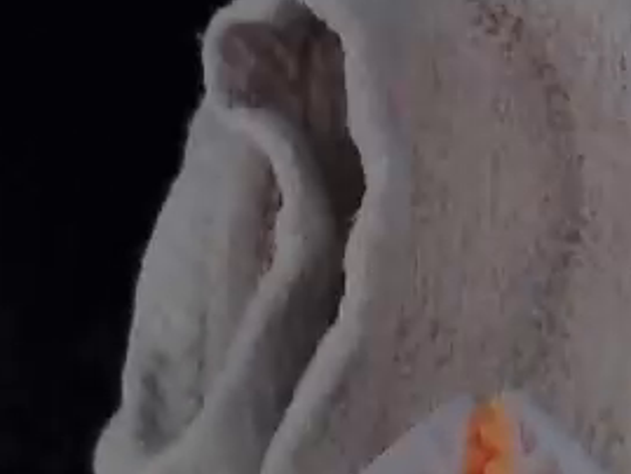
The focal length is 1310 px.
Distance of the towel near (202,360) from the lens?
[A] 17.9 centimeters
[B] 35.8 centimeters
A
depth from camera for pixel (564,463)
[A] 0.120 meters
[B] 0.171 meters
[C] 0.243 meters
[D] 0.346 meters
A
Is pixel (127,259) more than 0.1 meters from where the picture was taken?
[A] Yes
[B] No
A
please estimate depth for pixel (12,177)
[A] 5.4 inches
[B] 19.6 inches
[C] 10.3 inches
C
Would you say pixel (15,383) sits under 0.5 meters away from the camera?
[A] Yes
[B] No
A
